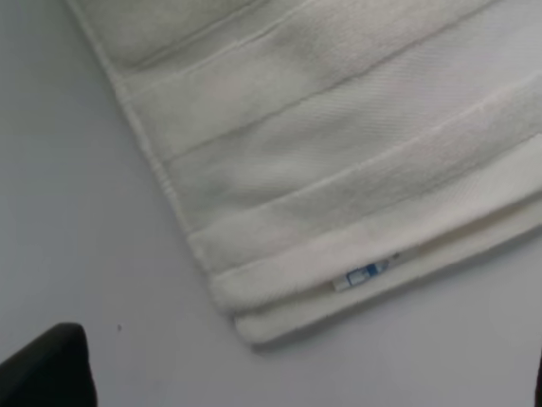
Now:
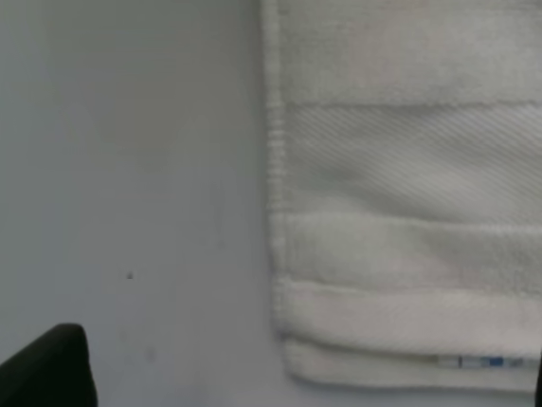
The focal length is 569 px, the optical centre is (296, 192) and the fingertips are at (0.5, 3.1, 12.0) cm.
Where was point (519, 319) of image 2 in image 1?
[369, 234]
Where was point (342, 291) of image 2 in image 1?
[250, 266]
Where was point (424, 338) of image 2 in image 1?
[315, 273]
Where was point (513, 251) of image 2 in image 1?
[342, 191]
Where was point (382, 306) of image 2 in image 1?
[278, 264]
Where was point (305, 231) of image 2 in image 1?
[211, 238]
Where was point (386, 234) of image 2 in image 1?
[261, 217]
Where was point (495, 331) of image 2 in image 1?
[357, 249]
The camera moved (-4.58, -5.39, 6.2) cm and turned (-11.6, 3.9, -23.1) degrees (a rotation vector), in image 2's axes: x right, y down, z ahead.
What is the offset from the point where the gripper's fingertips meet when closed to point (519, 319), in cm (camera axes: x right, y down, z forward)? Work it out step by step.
In image 1: (369, 234)
Lens distortion: small
Without the rotation = (369, 234) rotated by (11.6, -3.9, 23.1) degrees = (332, 139)
Disparity in x = 332 - 519 = -187 px
Pixels from centre = 332 - 296 = 36 px
Depth = (focal length * move right - pixels from centre * move ahead) / disparity = (569 * (-4.58) - 36 * 6.2) / (-187) = (-2606.02 - 223.2) / (-187) = -2829.22 / (-187) = 15.1 cm
Right of the camera = (x - centre x) * depth / focal length = (519 - 296) * 15.1 / 569 = 5.9 cm
Down from the camera = (y - centre y) * depth / focal length = (319 - 192) * 15.1 / 569 = 3.4 cm
From the fingertips = (right, down, depth) - fingertips = (5.9, 3.4, 15.1) - (0.5, 3.1, 12.0) = (5.4, 0.3, 3.1) cm
Between the fingers? no
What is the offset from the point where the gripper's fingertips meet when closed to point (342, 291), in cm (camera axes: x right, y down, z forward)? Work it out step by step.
In image 1: (250, 266)
Lens distortion: small
Without the rotation = (250, 266) rotated by (11.6, -3.9, 23.1) degrees = (209, 122)
Disparity in y = 122 - 291 = -169 px
Pixels from centre = 122 - 192 = -70 px
Depth = (focal length * move down - pixels from centre * move ahead) / disparity = (569 * (-5.39) - (-70) * 6.2) / (-169) = (-3066.91 - (-434)) / (-169) = -2632.91 / (-169) = 15.6 cm
Right of the camera = (x - centre x) * depth / focal length = (342 - 296) * 15.6 / 569 = 1.3 cm
Down from the camera = (y - centre y) * depth / focal length = (291 - 192) * 15.6 / 569 = 2.7 cm
From the fingertips = (right, down, depth) - fingertips = (1.3, 2.7, 15.6) - (0.5, 3.1, 12.0) = (0.8, -0.4, 3.6) cm
Between the fingers? no
